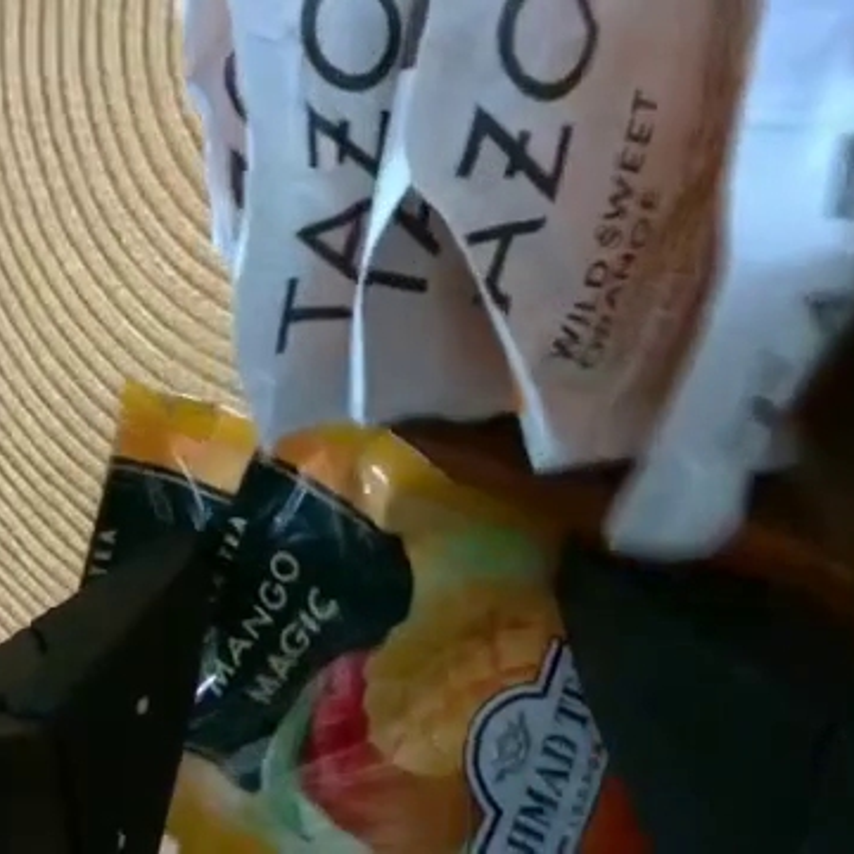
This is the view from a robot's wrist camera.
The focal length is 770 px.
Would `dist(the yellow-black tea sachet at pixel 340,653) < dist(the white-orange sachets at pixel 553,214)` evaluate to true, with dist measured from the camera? no
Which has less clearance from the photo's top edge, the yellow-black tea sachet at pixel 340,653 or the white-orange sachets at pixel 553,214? the white-orange sachets
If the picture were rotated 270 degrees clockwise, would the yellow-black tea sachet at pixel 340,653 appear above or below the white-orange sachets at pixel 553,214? below
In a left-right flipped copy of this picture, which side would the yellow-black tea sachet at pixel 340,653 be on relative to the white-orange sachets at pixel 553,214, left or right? right
